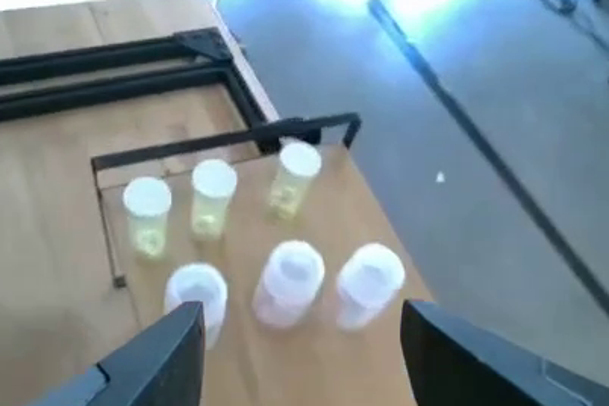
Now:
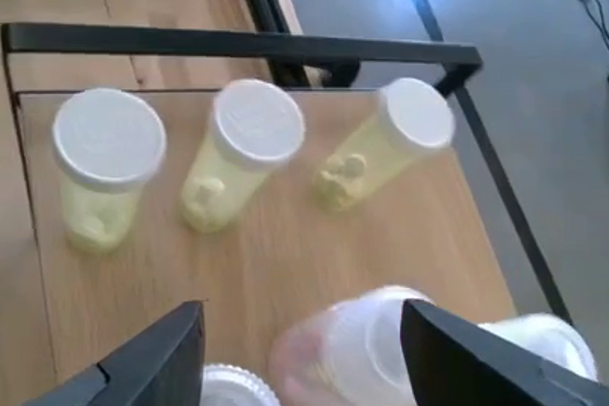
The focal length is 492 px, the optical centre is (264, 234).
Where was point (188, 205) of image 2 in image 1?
[196, 231]
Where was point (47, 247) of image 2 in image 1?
[126, 263]
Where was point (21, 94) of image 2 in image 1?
[102, 190]
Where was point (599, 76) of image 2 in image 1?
[599, 79]
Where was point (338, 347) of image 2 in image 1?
[268, 277]
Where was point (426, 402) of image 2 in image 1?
on the gripper
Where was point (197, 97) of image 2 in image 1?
hidden
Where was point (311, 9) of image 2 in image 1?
[311, 79]
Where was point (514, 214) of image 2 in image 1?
[541, 223]
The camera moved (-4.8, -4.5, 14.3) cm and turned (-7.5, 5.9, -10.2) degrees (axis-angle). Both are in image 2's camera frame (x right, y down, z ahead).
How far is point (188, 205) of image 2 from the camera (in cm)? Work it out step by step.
Match in image 1: (196, 231)
Lens distortion: small
Corrected for the turn = (196, 231) rotated by (7.5, -5.9, 10.2) degrees = (150, 149)
Shift in y = 149 - 205 = -56 px
Pixels from centre = 149 - 234 = -85 px
Depth = (focal length * move down - pixels from centre * move ahead) / shift = (492 * (-4.5) - (-85) * 14.3) / (-56) = (-2214 - (-1215.5)) / (-56) = -998.5 / (-56) = 17.8 cm
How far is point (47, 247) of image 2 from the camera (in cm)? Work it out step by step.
Match in image 1: (126, 263)
Lens distortion: small
Corrected for the turn = (126, 263) rotated by (7.5, -5.9, 10.2) degrees = (72, 168)
Shift in y = 168 - 247 = -79 px
Pixels from centre = 168 - 234 = -66 px
Depth = (focal length * move down - pixels from centre * move ahead) / shift = (492 * (-4.5) - (-66) * 14.3) / (-79) = (-2214 - (-943.8)) / (-79) = -1270.2 / (-79) = 16.1 cm
